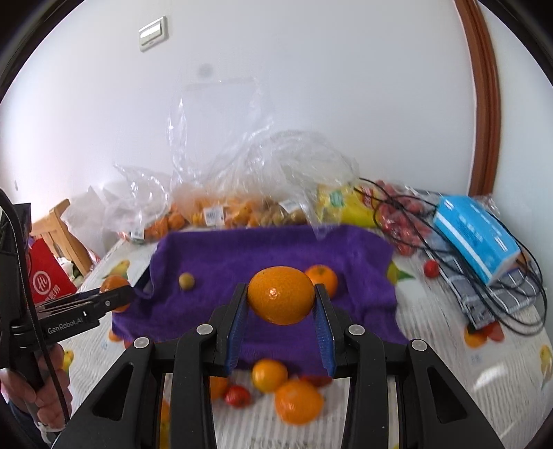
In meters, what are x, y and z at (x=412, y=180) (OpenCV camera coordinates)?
(0.329, -0.111, 0.435)

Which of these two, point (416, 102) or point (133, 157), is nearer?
point (416, 102)

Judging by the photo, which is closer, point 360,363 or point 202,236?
point 360,363

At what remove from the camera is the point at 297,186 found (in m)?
0.33

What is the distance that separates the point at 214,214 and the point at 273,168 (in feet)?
0.57

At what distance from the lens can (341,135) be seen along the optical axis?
41.7cm

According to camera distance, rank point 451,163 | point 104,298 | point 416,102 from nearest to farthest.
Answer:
point 104,298
point 416,102
point 451,163

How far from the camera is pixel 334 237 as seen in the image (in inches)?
12.39

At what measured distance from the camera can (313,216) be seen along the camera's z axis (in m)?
0.31

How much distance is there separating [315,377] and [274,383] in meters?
0.04

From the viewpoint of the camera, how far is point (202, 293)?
28.1 centimetres

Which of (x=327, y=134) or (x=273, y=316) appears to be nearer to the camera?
(x=273, y=316)

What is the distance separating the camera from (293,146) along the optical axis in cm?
30.6

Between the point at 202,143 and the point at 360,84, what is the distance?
335 millimetres

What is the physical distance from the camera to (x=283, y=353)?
16.6cm

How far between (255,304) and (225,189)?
301 millimetres

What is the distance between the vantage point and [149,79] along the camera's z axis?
376 mm

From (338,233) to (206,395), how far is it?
296mm

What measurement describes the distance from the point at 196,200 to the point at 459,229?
1.533ft

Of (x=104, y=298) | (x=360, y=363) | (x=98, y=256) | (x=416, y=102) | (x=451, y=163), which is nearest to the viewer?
(x=360, y=363)

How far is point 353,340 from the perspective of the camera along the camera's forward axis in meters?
0.07

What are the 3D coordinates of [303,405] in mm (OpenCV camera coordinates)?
(21, 140, 120)

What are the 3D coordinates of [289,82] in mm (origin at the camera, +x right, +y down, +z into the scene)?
(25, -296, 373)
